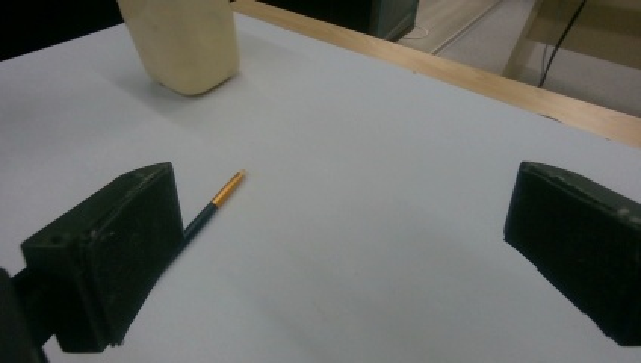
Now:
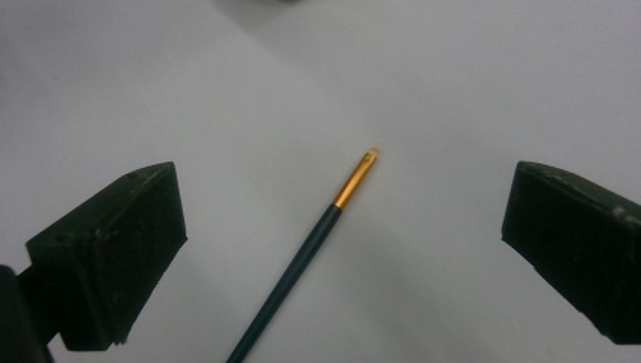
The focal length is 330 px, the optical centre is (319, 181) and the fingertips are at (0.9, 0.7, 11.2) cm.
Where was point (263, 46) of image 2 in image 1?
[175, 122]
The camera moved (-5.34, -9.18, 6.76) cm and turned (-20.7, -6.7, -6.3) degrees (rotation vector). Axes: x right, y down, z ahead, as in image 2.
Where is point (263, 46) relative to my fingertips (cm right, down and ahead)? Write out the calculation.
Same point in image 1: (175, 122)
Lens distortion: small
Corrected for the turn = (175, 122) rotated by (20.7, 6.7, 6.3) degrees = (216, -26)
Shift in y = -26 - 46 = -72 px
Pixels from centre = -26 - 181 = -207 px
Depth = (focal length * move down - pixels from centre * move ahead) / shift = (330 * (-9.18) - (-207) * 6.76) / (-72) = (-3029.4 - (-1399.32)) / (-72) = -1630.08 / (-72) = 22.6 cm
Right of the camera = (x - centre x) * depth / focal length = (263 - 319) * 22.6 / 330 = -3.8 cm
Down from the camera = (y - centre y) * depth / focal length = (46 - 181) * 22.6 / 330 = -9.2 cm
Offset = (right, down, depth) - fingertips = (-3.8, -9.2, 22.6) - (0.9, 0.7, 11.2) = (-4.7, -9.9, 11.4) cm
Would the fingertips close on that exact spot? no
